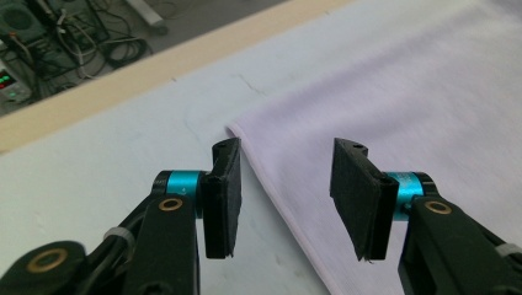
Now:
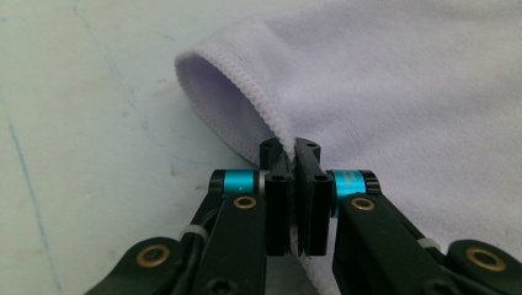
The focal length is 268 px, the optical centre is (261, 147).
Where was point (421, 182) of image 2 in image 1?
hidden
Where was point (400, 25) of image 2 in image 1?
[429, 132]
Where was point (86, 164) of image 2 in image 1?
hidden
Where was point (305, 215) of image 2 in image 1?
on the gripper
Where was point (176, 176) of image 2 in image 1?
[279, 264]
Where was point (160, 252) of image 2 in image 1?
on the gripper
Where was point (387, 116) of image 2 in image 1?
hidden
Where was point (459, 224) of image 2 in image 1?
out of view
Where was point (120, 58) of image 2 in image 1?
hidden
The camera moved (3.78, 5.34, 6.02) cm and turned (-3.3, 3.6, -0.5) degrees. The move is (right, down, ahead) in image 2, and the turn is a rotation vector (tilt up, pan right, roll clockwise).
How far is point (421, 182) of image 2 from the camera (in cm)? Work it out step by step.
Match in image 1: hidden, so can't triangulate
Depth by eye: about 9.9 cm
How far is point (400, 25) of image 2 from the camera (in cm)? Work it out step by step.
Match in image 1: (429, 132)
Lens distortion: small
Corrected for the turn = (429, 132) rotated by (3.3, -3.6, 0.5) degrees = (407, 119)
Disparity in y = 119 - 25 = 94 px
Pixels from centre = 119 - 147 = -28 px
Depth = (focal length * move down - pixels from centre * move ahead) / disparity = (268 * 5.34 - (-28) * 6.02) / 94 = (1431.12 - (-168.56)) / 94 = 1599.68 / 94 = 17.0 cm
